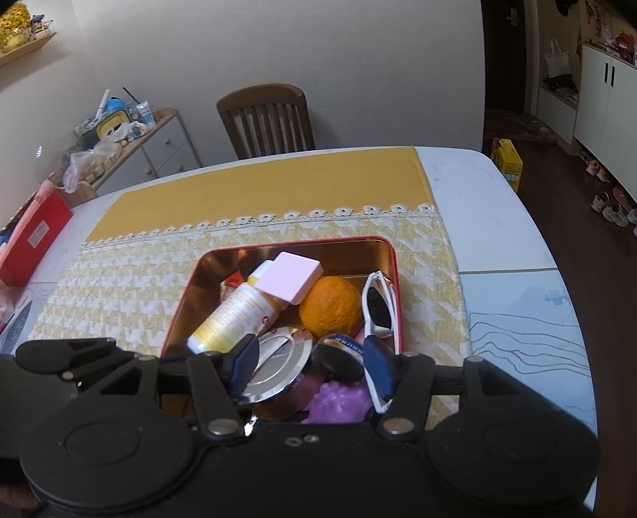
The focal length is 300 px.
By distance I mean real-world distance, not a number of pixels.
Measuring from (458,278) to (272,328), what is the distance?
185 millimetres

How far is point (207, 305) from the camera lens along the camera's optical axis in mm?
279

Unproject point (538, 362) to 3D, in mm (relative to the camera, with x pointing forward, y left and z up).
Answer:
(198, -200, -79)

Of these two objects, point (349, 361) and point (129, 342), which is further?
point (129, 342)

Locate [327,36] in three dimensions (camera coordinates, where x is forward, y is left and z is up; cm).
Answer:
(81.3, -5.2, 84.5)

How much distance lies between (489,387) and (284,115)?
43.81 inches

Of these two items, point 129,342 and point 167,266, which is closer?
point 129,342

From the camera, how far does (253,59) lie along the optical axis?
2.959ft

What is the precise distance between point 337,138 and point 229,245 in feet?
3.10

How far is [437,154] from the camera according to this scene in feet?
1.41

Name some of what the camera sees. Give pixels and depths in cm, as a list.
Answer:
- yellow patterned cloth [120, 279]: 39.3 cm
- small blue-labelled can [339, 353]: 18.4 cm
- wooden chair [267, 120]: 105.4 cm
- table [478, 191]: 35.4 cm

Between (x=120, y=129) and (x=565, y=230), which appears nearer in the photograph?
(x=120, y=129)

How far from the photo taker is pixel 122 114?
0.89m

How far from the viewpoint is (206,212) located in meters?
0.45

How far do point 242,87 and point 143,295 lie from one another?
1.00 meters

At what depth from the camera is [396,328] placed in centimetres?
19.2

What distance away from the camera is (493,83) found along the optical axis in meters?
1.89

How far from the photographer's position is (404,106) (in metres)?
0.99
